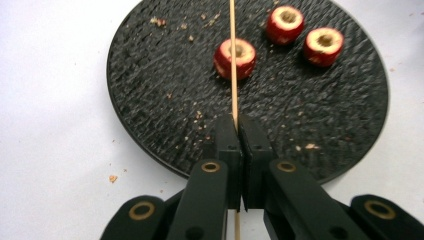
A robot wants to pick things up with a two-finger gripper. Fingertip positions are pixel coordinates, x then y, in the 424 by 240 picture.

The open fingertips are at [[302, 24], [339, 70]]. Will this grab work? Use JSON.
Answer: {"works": false, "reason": "blocked"}

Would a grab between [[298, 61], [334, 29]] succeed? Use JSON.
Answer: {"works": true}

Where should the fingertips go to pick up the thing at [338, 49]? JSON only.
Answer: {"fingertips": [[306, 68], [332, 27]]}

